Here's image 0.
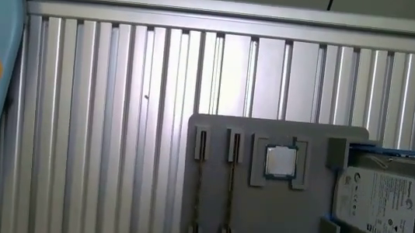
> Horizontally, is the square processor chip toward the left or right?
right
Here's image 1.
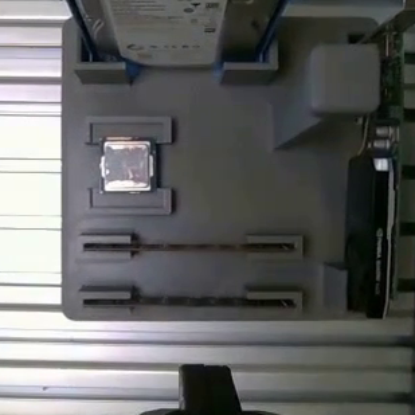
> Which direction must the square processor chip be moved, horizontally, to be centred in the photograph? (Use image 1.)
right
